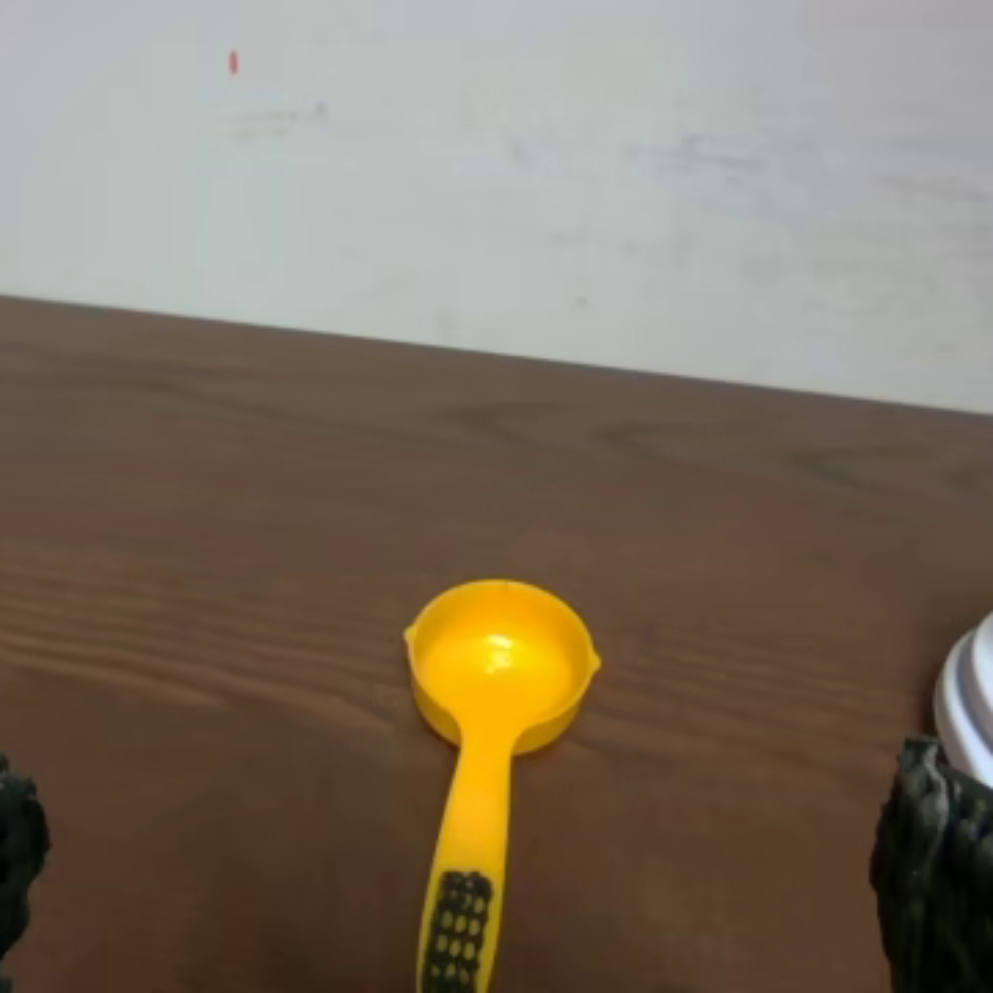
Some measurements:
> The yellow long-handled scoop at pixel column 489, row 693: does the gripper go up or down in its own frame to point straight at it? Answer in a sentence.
It's down.
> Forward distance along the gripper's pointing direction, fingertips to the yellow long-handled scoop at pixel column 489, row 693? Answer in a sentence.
It's 18.4 cm.
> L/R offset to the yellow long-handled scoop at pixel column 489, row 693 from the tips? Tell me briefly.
0.8 cm to the right, roughly.
